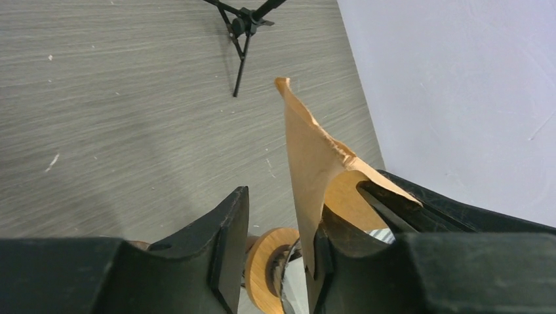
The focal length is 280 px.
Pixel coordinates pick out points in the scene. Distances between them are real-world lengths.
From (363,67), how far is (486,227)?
0.722 m

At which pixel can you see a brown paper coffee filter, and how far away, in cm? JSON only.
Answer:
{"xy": [308, 150], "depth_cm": 11.7}

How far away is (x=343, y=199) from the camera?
13.9cm

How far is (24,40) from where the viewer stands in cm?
31.3

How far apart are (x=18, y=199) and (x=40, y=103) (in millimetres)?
109

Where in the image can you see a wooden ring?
[265, 261]

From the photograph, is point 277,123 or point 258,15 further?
point 277,123

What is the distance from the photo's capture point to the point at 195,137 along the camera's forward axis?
1.422ft

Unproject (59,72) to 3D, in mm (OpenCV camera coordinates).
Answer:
(-258, -101, 330)

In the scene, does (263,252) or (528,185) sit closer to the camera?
(263,252)

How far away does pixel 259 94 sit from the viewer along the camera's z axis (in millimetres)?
524

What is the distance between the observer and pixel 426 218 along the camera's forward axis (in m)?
0.113

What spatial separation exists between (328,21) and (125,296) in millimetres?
753

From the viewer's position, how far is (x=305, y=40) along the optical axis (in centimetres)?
62.4

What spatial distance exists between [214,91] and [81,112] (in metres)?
0.190

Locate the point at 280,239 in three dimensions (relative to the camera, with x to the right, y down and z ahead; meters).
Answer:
(0.003, 0.095, 0.335)

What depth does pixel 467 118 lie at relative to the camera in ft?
2.063

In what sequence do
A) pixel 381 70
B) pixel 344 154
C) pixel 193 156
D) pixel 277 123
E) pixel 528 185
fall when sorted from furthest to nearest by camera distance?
pixel 381 70, pixel 528 185, pixel 277 123, pixel 193 156, pixel 344 154

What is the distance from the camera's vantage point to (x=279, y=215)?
52.2cm
